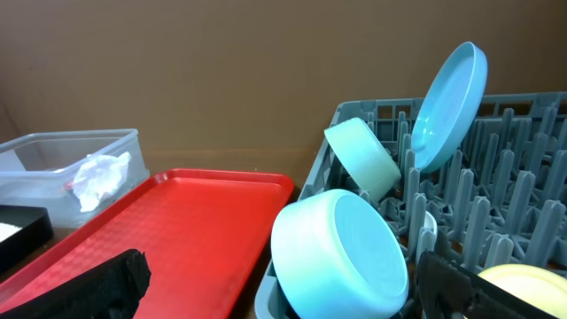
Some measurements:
**Question:** Does the photo show a blue bowl? Format: JSON
**Answer:** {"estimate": true}

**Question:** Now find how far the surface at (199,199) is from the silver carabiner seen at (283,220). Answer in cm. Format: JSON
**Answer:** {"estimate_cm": null}

